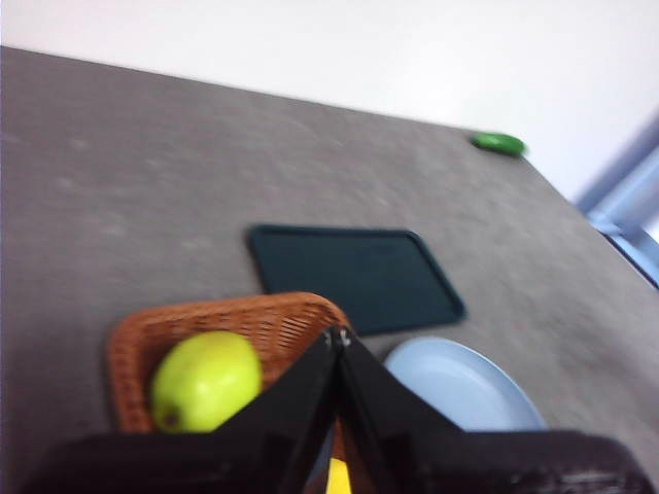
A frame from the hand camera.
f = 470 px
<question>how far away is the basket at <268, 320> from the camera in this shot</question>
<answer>40.9cm</answer>
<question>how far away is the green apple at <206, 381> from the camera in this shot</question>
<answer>30.9cm</answer>
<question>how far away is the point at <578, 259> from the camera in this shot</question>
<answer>86.6cm</answer>
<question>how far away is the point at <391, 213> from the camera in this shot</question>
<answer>71.1cm</answer>
